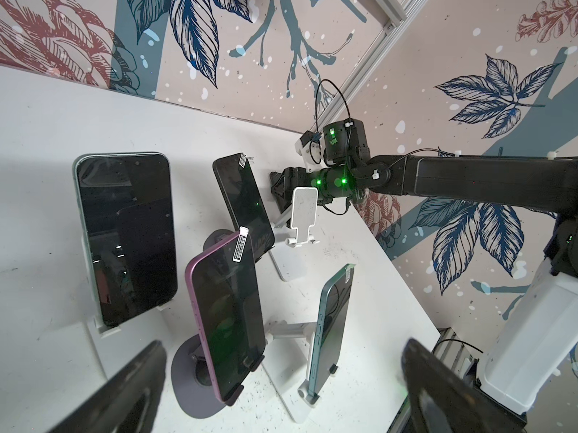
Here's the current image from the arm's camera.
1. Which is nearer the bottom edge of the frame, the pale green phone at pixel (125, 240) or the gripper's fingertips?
the gripper's fingertips
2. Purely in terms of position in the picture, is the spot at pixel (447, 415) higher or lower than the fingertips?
lower
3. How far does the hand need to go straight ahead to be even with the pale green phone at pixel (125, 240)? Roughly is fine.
12 cm
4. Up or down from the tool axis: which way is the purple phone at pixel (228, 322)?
down
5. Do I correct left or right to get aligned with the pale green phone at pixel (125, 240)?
left
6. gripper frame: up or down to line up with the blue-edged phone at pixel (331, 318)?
down
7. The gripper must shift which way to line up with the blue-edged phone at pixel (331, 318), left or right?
right
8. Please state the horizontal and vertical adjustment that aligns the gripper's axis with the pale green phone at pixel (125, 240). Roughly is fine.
13 cm left / 3 cm down
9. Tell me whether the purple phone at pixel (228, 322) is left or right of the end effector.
left
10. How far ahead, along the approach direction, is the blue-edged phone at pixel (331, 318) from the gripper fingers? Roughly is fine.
13 cm
